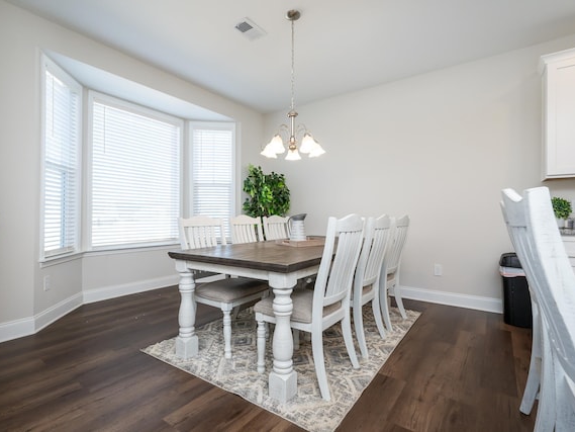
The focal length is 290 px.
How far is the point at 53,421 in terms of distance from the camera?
1439 mm

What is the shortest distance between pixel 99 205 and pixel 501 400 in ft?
13.6

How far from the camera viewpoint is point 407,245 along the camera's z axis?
147 inches

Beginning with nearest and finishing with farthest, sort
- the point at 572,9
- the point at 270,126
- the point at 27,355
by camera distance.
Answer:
1. the point at 27,355
2. the point at 572,9
3. the point at 270,126

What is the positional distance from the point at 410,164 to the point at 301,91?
183 centimetres

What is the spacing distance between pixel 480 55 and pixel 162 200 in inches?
171

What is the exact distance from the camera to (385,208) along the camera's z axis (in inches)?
153

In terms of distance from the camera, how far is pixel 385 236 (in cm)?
235

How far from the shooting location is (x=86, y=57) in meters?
2.91

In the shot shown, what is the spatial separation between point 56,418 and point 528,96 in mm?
4575

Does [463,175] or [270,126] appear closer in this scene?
[463,175]

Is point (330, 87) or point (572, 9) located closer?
point (572, 9)

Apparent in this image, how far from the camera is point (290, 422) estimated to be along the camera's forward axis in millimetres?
1462

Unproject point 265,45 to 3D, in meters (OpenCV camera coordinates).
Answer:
(-0.24, -1.79, 3.05)

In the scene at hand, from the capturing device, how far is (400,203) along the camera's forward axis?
3.78 metres

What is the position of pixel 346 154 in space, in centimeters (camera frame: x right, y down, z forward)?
(84, -89, 423)

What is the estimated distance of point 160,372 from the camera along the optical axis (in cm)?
191

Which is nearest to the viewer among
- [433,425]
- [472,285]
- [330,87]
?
[433,425]

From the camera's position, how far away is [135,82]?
11.0 ft

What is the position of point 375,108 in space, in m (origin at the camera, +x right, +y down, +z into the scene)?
(1.19, -1.45, 3.98)

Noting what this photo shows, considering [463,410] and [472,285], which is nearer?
[463,410]

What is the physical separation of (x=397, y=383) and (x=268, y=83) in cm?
369

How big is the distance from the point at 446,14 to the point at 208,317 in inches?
140
